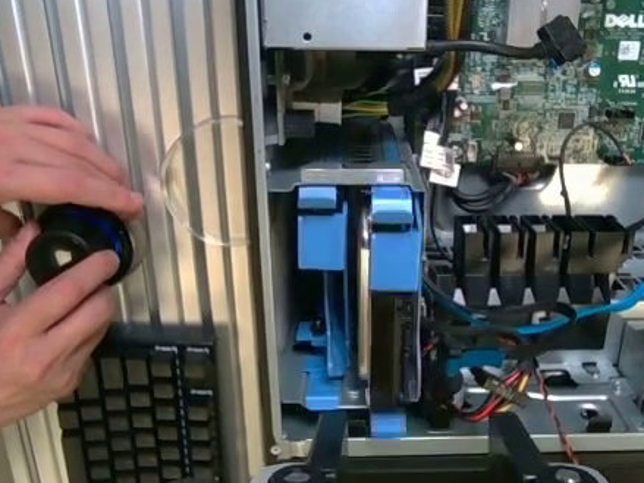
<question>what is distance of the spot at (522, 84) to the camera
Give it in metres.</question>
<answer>0.359 m</answer>
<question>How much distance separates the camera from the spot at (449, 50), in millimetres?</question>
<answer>273 mm</answer>
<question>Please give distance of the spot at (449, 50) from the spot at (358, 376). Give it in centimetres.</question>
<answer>17.3 cm</answer>
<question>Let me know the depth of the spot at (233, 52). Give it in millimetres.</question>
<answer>390 mm</answer>
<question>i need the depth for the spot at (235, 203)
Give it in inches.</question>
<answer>16.9 in</answer>
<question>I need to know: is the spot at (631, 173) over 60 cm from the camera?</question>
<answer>no</answer>
